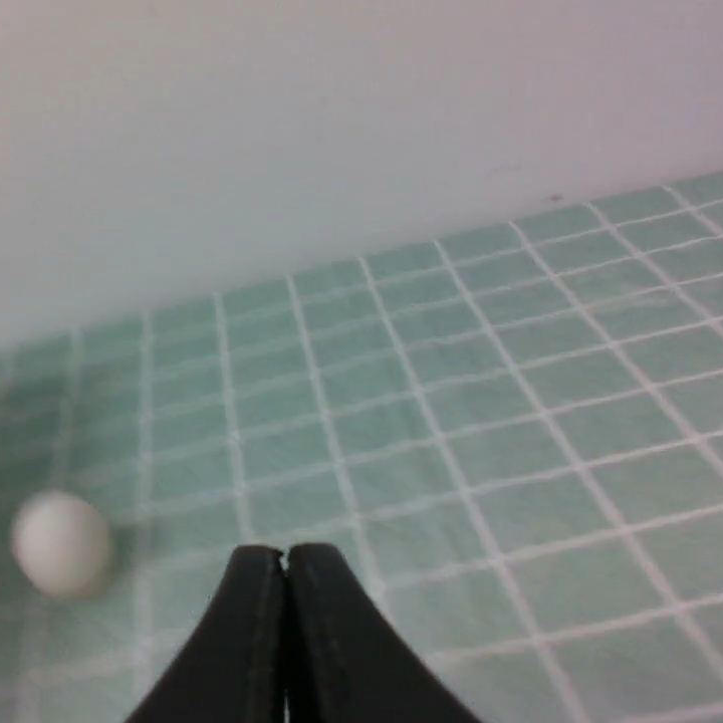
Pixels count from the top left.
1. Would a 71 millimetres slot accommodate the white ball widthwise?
yes
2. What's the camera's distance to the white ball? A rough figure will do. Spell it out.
three hundred eighty-seven millimetres
